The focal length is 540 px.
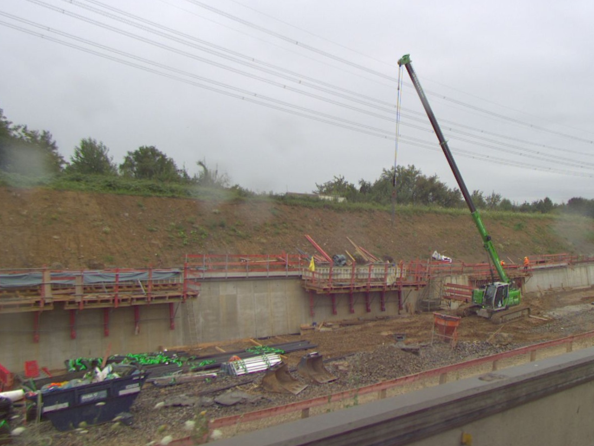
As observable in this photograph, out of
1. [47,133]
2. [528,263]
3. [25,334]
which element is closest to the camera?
[25,334]

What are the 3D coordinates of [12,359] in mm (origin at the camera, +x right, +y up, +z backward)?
(-14526, -6723, -28381)

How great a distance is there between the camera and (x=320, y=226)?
163 feet

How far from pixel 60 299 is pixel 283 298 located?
14994 millimetres

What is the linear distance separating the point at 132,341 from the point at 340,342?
1214 cm

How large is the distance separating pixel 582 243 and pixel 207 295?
6192 cm

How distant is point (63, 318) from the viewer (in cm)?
3001

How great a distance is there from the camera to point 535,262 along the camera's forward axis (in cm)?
6191

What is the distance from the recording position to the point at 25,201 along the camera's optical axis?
1493 inches

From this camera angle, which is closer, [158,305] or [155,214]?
[158,305]

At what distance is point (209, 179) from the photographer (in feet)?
186

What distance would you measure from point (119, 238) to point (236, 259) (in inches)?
319

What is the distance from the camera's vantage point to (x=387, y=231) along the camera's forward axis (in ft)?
177

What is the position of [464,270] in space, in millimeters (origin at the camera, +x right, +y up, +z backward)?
(17093, -4620, -53281)

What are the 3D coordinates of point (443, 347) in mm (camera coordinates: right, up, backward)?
(7920, -6435, -28289)

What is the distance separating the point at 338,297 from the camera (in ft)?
134

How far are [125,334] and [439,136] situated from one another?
22752 millimetres

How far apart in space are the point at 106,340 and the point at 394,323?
18142mm

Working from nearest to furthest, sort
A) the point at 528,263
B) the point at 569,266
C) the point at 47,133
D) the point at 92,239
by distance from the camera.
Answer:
1. the point at 92,239
2. the point at 528,263
3. the point at 569,266
4. the point at 47,133

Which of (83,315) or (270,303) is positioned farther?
(270,303)

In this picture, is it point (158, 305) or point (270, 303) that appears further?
point (270, 303)

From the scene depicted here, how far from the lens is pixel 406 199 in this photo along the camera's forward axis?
249 feet

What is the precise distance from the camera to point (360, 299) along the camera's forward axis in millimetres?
42144
